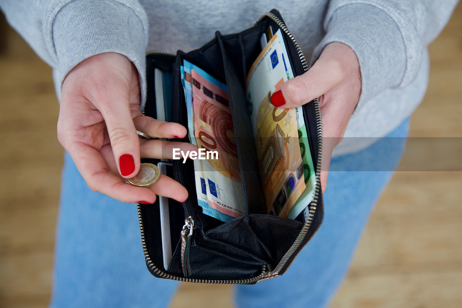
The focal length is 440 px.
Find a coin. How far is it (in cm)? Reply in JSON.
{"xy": [145, 175], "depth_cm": 31.5}
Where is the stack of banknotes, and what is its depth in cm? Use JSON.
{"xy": [266, 135], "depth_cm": 35.1}
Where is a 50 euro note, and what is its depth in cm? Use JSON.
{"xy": [279, 135], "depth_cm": 32.8}
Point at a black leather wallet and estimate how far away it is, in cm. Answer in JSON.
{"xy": [253, 229], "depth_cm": 29.8}
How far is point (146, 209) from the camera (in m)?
0.33
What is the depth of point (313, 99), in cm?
31.2
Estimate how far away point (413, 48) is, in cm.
35.0
